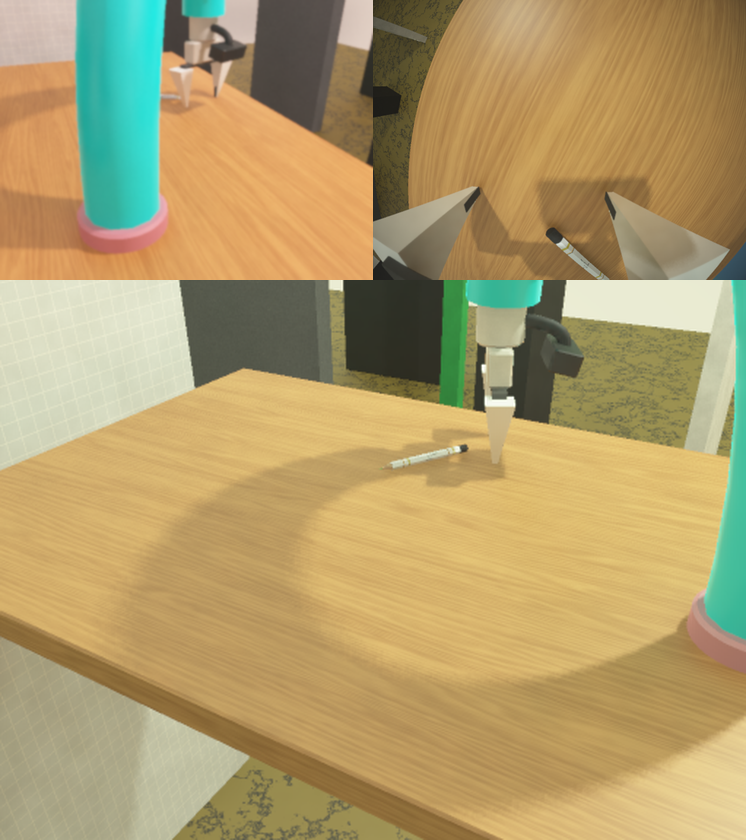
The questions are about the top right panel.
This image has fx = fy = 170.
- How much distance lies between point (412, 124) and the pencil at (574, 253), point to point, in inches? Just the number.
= 57.2
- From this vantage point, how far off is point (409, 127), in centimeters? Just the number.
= 97.9
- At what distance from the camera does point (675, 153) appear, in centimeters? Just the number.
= 10.4
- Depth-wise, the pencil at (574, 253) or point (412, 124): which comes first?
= pencil at (574, 253)
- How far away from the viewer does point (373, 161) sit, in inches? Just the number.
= 40.7
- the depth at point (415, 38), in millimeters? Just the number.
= 724
